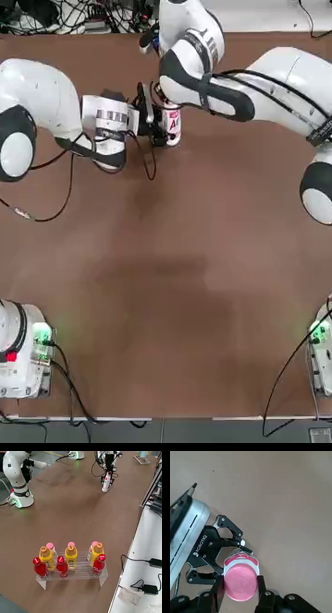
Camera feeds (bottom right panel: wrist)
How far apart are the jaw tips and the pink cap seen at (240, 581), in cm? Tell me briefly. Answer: My estimate: 1.7 centimetres.
